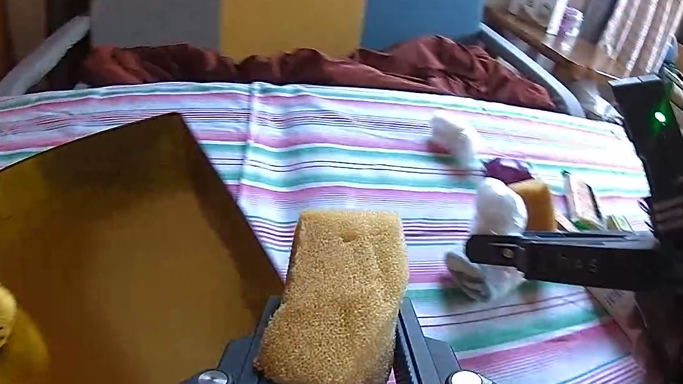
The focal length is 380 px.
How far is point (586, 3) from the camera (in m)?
1.298
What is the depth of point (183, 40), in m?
0.885
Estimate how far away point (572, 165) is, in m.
0.483
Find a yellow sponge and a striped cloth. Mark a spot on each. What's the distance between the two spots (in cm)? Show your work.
Yellow sponge: at (339, 307), depth ≈ 9.8 cm
Striped cloth: at (339, 139), depth ≈ 42.1 cm
Gap across the image ≈ 10.1 cm
Depth gap = 42.1 - 9.8 = 32.3 cm
Straight-line distance = √(gap across the image² + depth gap²) = √(10.1² + 32.3²) = 33.8 cm
